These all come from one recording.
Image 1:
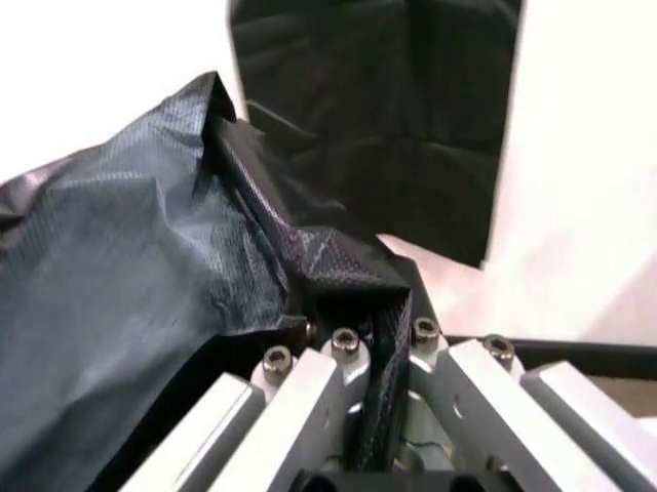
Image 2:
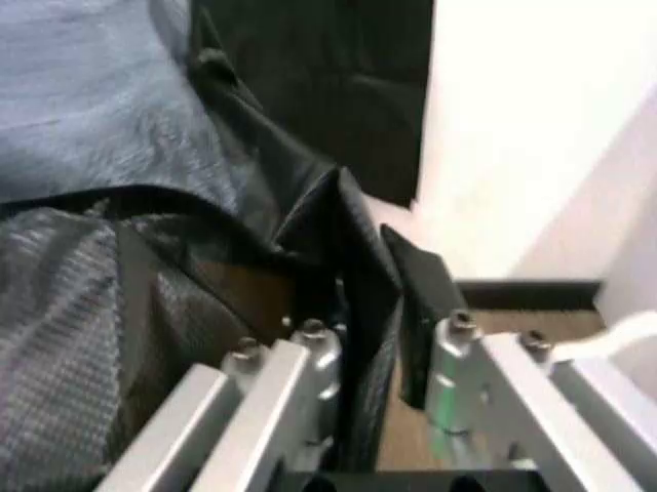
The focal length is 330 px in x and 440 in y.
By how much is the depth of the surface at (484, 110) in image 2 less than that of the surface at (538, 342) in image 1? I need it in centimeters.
12.3

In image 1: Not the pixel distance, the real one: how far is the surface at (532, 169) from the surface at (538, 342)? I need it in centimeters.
23.9

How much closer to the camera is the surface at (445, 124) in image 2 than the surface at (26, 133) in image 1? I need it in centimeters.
8.4

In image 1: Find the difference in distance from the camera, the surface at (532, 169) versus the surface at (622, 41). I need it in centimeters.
7.3

